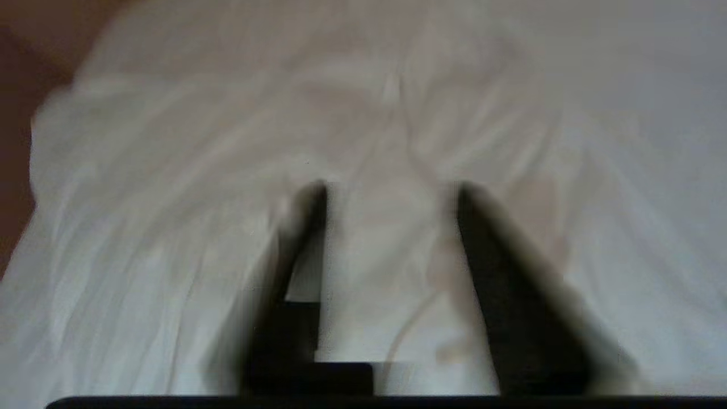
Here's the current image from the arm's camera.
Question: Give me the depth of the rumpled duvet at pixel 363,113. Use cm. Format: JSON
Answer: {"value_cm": 56.8}

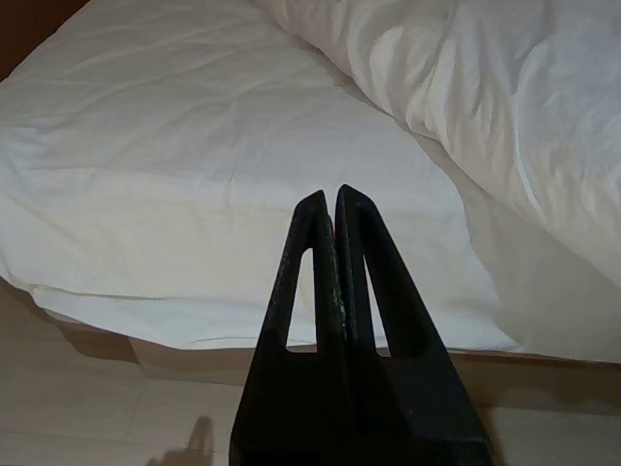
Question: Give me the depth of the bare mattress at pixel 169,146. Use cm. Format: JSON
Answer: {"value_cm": 56.4}

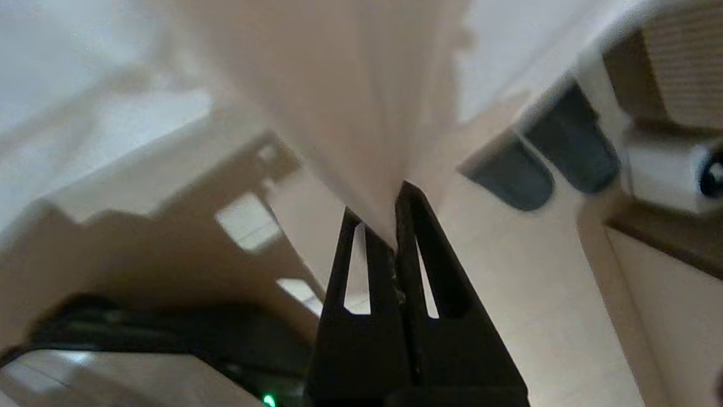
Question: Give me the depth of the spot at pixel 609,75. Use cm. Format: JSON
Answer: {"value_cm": 66.5}

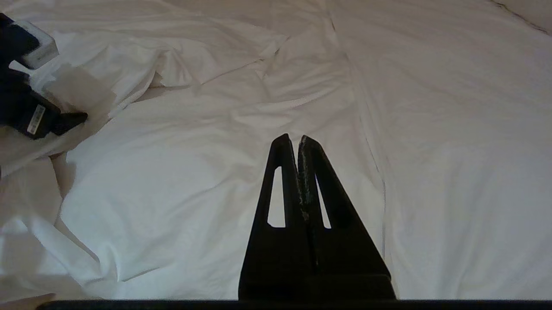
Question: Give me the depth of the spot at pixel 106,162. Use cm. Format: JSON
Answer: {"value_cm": 38.0}

